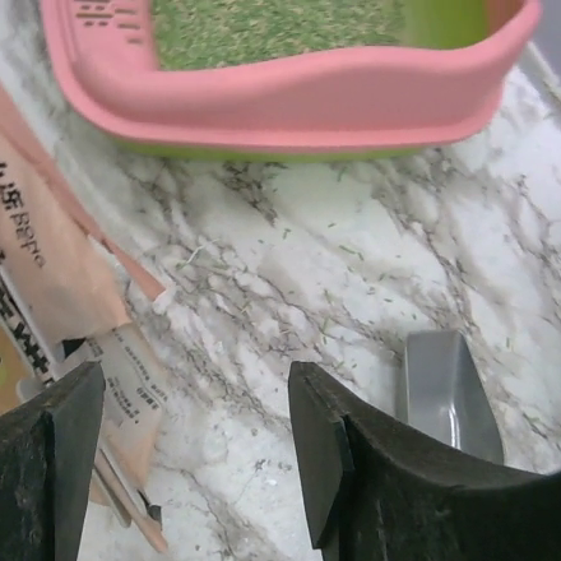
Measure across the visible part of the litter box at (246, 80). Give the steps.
True size ~ 31.5 cm
Opposite edges: (58, 80), (502, 80)
Size in the image = 502 - 58 = 444 px
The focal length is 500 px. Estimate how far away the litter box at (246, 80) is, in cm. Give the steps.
Distance from the camera = focal length * true size / size in the image = 500 * 31.5 / 444 = 35.5 cm
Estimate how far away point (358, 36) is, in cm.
47.5
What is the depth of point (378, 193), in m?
0.461
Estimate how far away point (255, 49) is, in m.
0.456
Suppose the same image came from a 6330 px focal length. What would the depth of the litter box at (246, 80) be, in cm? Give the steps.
Distance from the camera = focal length * true size / size in the image = 6330 * 31.5 / 444 = 449.1 cm
